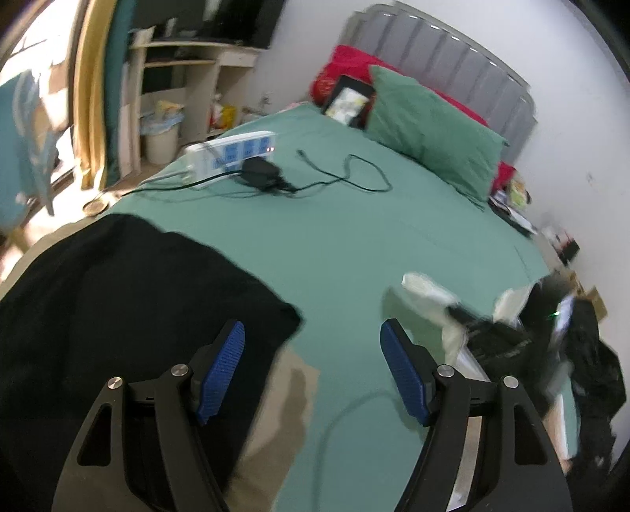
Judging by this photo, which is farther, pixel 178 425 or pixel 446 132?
pixel 446 132

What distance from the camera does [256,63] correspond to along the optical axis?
4.036ft

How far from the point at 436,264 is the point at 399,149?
2.175 feet

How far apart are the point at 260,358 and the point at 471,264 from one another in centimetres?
53.8

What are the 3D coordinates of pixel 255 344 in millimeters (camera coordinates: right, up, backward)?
(-37, -56, -150)

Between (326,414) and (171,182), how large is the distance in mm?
396

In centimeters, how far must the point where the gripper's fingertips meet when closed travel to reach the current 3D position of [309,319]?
14.3

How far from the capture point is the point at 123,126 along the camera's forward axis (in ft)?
2.393

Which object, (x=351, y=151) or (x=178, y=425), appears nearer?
(x=178, y=425)

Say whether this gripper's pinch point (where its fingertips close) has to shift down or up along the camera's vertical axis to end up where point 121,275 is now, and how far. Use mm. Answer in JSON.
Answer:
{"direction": "up", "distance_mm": 23}

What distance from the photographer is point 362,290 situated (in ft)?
1.071

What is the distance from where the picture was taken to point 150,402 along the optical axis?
0.057 metres

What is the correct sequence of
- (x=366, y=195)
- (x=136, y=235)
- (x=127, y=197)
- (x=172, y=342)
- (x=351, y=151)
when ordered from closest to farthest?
(x=172, y=342)
(x=136, y=235)
(x=127, y=197)
(x=366, y=195)
(x=351, y=151)

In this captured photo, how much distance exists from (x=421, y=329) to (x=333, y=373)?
0.156 m

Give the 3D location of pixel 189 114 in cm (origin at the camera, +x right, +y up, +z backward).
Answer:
(-74.9, 88.6, -116.5)

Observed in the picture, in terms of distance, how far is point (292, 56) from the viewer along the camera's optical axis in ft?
3.872

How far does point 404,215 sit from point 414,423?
1.420 feet

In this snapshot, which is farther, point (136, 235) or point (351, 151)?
point (351, 151)

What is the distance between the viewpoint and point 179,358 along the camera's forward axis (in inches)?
4.65

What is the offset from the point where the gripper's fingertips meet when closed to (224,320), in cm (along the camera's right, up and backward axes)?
(-5.6, -0.4, -1.4)

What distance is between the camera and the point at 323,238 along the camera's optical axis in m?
0.374

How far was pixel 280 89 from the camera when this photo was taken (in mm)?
1356

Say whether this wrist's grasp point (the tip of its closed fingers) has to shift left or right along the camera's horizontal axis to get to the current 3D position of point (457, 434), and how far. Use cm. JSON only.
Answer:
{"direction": "right", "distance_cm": 3.9}

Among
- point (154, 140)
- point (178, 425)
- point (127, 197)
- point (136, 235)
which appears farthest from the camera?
point (154, 140)

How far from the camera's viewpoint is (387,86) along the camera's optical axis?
78.9 centimetres

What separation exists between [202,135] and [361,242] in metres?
1.319

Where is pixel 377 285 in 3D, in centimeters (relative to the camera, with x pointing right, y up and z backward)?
(9.4, -3.8, -34.3)
